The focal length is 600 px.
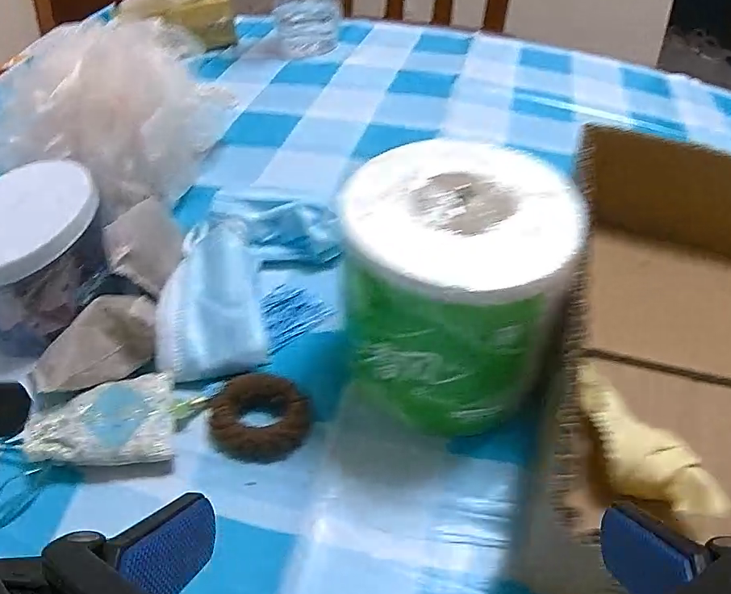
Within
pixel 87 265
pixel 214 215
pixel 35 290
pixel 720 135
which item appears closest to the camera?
pixel 35 290

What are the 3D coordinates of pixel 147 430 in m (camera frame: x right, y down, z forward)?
(-0.100, 0.058, 0.255)

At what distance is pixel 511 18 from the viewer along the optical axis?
1.919 metres

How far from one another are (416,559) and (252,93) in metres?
0.427

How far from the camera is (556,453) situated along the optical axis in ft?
0.641

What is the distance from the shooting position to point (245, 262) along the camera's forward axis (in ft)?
0.999

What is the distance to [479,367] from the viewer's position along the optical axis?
0.230 metres

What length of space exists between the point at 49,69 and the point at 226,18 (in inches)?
11.67

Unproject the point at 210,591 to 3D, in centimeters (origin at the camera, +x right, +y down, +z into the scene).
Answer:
(-6.5, 11.7, 21.7)

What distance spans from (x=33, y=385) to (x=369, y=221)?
0.210 metres

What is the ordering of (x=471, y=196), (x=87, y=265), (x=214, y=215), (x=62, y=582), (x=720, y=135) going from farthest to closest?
1. (x=720, y=135)
2. (x=214, y=215)
3. (x=87, y=265)
4. (x=471, y=196)
5. (x=62, y=582)

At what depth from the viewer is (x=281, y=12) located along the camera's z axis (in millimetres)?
543

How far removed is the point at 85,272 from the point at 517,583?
270 millimetres

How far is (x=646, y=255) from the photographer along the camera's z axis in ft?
1.115

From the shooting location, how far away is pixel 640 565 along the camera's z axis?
111mm

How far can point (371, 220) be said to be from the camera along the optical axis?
224 mm

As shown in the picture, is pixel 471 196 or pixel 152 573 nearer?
pixel 152 573

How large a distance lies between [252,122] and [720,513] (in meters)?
0.431

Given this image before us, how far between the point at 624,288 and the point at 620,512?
0.217 metres

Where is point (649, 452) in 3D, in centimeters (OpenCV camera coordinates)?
(11.4, 6.1, 21.7)

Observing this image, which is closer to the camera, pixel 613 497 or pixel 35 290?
pixel 613 497

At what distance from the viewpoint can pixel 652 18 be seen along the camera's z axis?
174.9 centimetres
